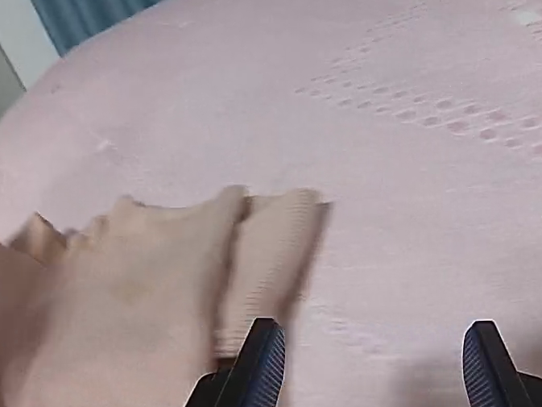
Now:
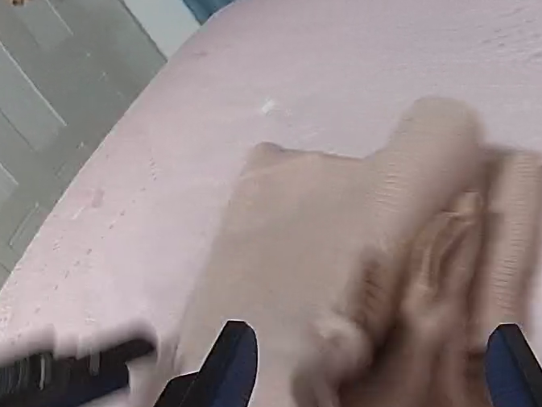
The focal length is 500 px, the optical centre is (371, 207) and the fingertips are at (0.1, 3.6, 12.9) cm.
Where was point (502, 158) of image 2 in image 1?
[284, 198]
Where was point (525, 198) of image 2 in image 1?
[293, 236]
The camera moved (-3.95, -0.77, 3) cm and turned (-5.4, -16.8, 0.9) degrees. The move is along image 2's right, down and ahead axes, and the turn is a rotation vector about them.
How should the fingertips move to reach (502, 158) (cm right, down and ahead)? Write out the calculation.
Match in image 1: (284, 198)
Lens distortion: small
Corrected for the turn = (284, 198) rotated by (5.4, 16.8, -0.9) degrees = (431, 151)
Disparity in x = 431 - 502 = -71 px
Pixels from centre = 431 - 371 = 60 px
Depth = (focal length * move right - pixels from centre * move ahead) / disparity = (500 * (-3.95) - 60 * 3) / (-71) = (-1975 - 180) / (-71) = -2155 / (-71) = 30.4 cm
Right of the camera ≈ 8.2 cm
Down from the camera ≈ -3.1 cm
Offset = (right, down, depth) - fingertips = (8.2, -3.1, 30.4) - (0.1, 3.6, 12.9) = (8.1, -6.7, 17.5) cm
If I closed now, would that point be between the fingertips? no
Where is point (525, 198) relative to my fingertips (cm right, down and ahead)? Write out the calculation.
Match in image 1: (293, 236)
Lens distortion: too large to triangulate
Depth by eye ≈ 26.3 cm
Right of the camera ≈ 8.4 cm
Down from the camera ≈ -0.5 cm
Offset = (right, down, depth) - fingertips = (8.4, -0.5, 26.3) - (0.1, 3.6, 12.9) = (8.3, -4.1, 13.4) cm
If I closed now, would that point be between the fingertips? no
